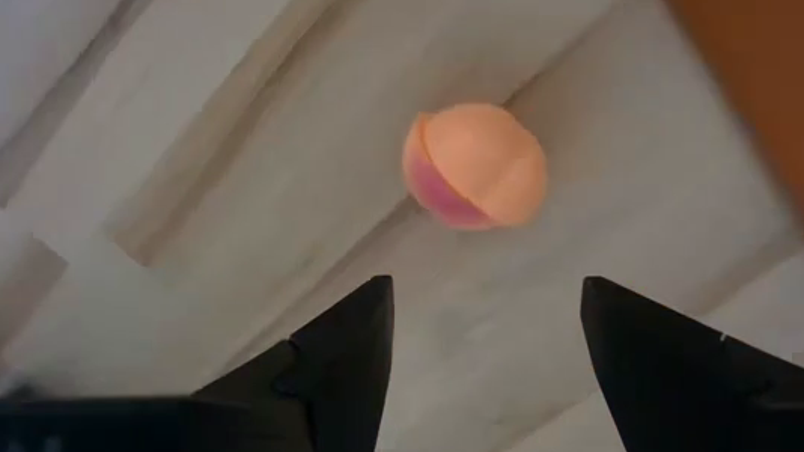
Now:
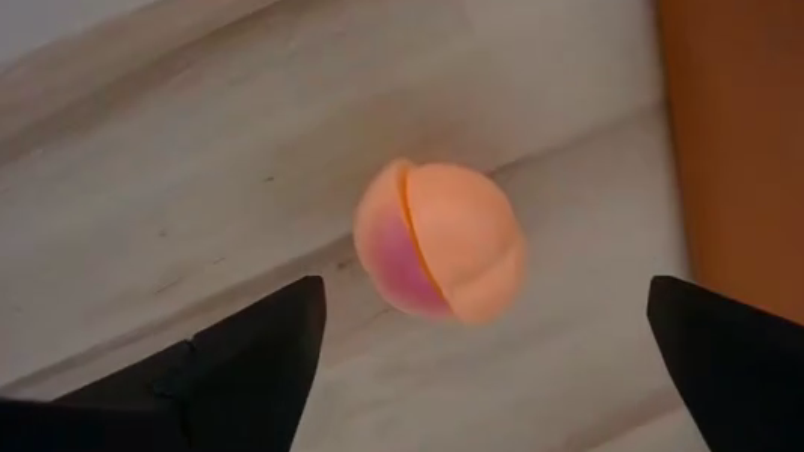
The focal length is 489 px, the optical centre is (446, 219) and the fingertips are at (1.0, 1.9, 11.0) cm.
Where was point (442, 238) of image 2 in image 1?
[458, 163]
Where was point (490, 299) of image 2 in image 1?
[517, 200]
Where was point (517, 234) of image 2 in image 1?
[528, 141]
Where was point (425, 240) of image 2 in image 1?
[445, 168]
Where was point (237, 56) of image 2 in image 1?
[295, 84]
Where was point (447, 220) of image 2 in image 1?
[457, 149]
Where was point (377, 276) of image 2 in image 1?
[428, 207]
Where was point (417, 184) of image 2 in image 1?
[432, 129]
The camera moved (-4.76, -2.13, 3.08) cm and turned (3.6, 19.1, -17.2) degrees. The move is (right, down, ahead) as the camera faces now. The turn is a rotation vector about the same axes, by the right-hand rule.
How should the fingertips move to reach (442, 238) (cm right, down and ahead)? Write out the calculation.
In image 1: (458, 163)
Lens distortion: small
With the camera's turn undone = (458, 163) rotated by (-3.6, -19.1, 17.2) degrees = (305, 173)
Disparity in x = 305 - 442 = -137 px
Pixels from centre = 305 - 446 = -141 px
Depth = (focal length × move right - pixels from centre × move ahead) / disparity = (489 × (-4.76) - (-141) × 3.08) / (-137) = (-2327.64 - (-434.28)) / (-137) = -1893.36 / (-137) = 13.8 cm
Right of the camera = (x - centre x) × depth / focal length = (442 - 446) × 13.8 / 489 = -0.1 cm
Down from the camera = (y - centre y) × depth / focal length = (238 - 219) × 13.8 / 489 = 0.5 cm
Offset = (right, down, depth) - fingertips = (-0.1, 0.5, 13.8) - (1.0, 1.9, 11.0) = (-1.1, -1.4, 2.8) cm
Would closing now pinch that exact spot? no
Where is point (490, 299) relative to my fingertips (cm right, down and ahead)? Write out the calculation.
In image 1: (517, 200)
Lens distortion: small
With the camera's turn undone = (517, 200) rotated by (-3.6, -19.1, 17.2) degrees = (353, 228)
Disparity in x = 353 - 490 = -137 px
Pixels from centre = 353 - 446 = -93 px
Depth = (focal length × move right - pixels from centre × move ahead) / disparity = (489 × (-4.76) - (-93) × 3.08) / (-137) = (-2327.64 - (-286.44)) / (-137) = -2041.2 / (-137) = 14.9 cm
Right of the camera = (x - centre x) × depth / focal length = (490 - 446) × 14.9 / 489 = 1.3 cm
Down from the camera = (y - centre y) × depth / focal length = (299 - 219) × 14.9 / 489 = 2.4 cm
Offset = (right, down, depth) - fingertips = (1.3, 2.4, 14.9) - (1.0, 1.9, 11.0) = (0.3, 0.5, 3.9) cm
Would closing now pinch that exact spot? no
